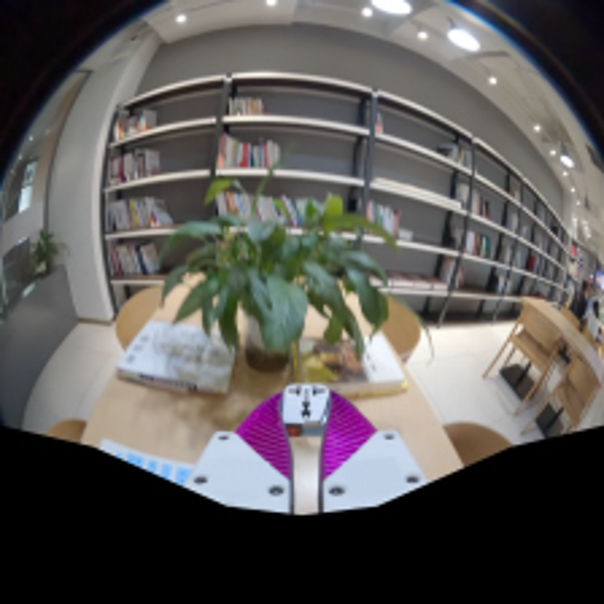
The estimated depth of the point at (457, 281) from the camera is 82.6 inches.
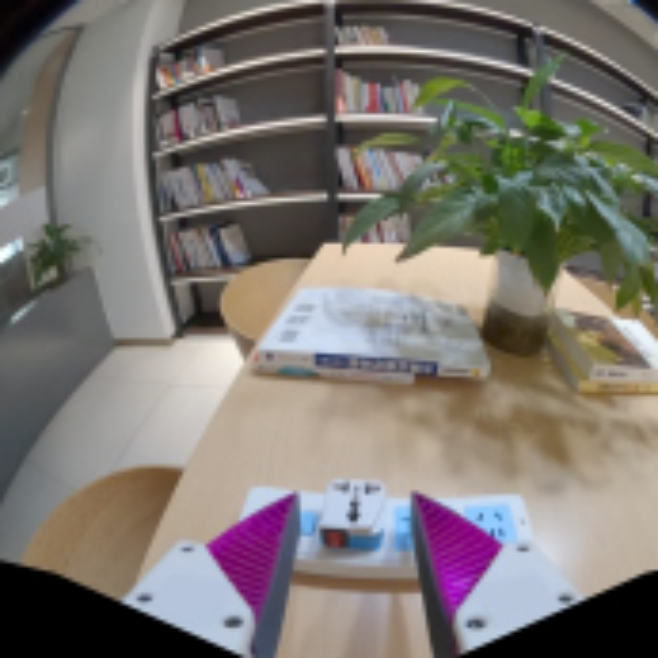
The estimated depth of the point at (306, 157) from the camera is 68.2 inches.
